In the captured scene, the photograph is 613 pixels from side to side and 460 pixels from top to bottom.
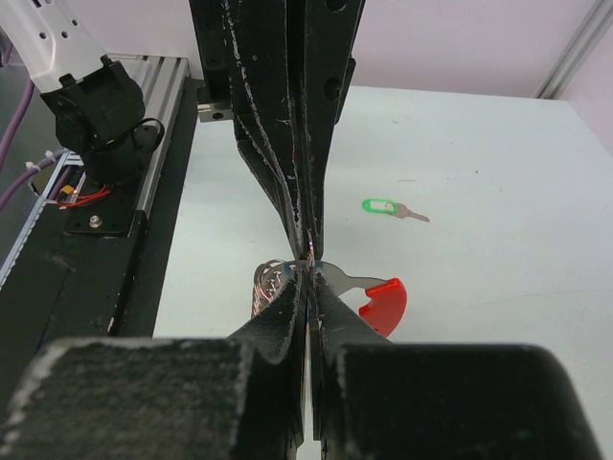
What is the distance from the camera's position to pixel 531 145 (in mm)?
631

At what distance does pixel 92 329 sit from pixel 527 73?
2.770 ft

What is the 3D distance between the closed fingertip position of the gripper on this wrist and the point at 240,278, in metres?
0.289

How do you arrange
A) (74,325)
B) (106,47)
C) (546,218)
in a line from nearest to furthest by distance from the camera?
(74,325) → (546,218) → (106,47)

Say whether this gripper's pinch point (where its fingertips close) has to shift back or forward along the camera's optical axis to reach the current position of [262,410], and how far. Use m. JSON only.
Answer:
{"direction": "back", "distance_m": 0.101}

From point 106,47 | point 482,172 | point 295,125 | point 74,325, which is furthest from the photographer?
point 106,47

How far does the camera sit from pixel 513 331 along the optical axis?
41.9 centimetres

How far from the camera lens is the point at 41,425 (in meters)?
0.030

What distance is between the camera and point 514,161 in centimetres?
60.0

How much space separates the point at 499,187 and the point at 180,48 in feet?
1.933

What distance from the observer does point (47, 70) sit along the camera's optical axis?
34.6 cm

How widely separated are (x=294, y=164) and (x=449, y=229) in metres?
0.387

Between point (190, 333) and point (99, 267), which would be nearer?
point (190, 333)

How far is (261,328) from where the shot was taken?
8.6 cm

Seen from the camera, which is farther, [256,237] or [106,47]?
[106,47]

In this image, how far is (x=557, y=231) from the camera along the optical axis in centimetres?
51.8

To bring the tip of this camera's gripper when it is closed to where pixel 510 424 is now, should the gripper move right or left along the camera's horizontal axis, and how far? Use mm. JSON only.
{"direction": "right", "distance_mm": 17}

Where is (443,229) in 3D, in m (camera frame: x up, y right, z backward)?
(0.004, 0.177, -0.499)

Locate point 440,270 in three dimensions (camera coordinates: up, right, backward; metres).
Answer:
(-0.047, 0.158, -0.458)

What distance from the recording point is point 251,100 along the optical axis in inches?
5.84

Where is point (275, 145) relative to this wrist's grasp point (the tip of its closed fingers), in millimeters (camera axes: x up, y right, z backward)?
(54, -14, -11)

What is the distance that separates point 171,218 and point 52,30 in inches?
8.76

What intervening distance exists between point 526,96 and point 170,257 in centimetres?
76.4

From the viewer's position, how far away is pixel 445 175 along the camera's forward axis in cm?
56.3

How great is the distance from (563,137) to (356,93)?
373mm

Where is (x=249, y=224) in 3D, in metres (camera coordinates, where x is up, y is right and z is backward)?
(0.010, -0.077, -0.472)

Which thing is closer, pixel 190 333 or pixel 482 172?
pixel 190 333
